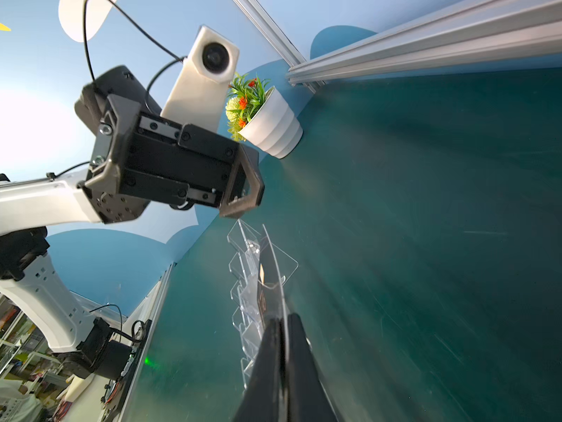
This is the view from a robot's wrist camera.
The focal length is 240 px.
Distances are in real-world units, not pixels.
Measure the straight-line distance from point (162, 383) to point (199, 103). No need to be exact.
433 mm
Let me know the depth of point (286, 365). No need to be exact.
79 mm
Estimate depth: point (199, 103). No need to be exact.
204 mm
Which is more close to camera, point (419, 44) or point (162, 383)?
Point (419, 44)
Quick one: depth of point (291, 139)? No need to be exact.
541 mm
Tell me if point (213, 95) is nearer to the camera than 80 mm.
No
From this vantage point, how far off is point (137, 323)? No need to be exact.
659 mm
